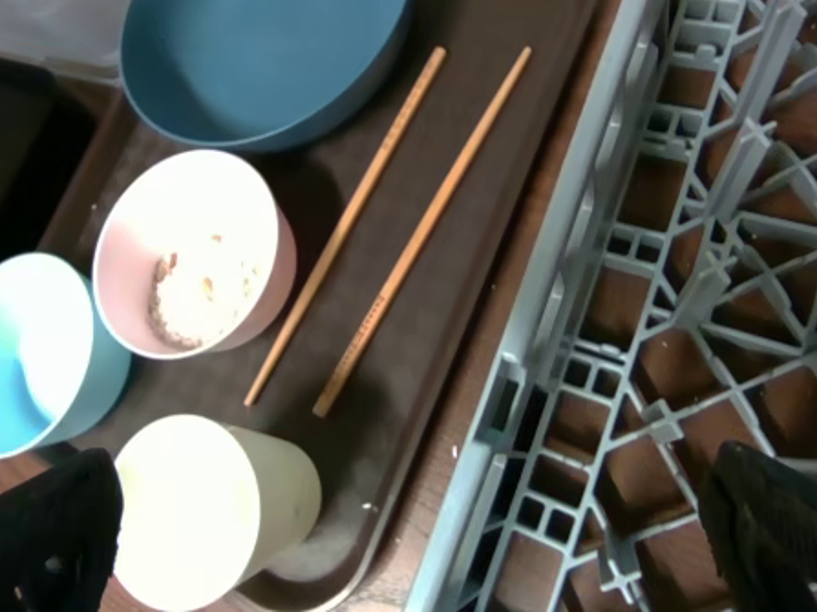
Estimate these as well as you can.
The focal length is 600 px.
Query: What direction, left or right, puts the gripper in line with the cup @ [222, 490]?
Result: left
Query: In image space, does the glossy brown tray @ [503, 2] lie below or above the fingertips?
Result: above
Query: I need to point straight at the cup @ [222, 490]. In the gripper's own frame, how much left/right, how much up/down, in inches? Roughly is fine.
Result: left by 3 inches and down by 4 inches
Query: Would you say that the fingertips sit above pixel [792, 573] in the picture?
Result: yes
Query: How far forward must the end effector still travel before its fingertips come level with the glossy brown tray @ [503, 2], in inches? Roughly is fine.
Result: 13 inches
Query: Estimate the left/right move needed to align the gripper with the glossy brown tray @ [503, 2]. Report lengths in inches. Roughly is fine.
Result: right by 2 inches
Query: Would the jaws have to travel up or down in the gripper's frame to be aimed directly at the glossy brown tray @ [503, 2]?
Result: up
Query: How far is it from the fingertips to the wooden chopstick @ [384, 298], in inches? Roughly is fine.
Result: 9 inches
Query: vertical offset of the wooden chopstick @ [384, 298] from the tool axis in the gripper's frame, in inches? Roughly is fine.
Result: down by 3 inches
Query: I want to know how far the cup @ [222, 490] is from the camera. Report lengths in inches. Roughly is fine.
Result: 9 inches
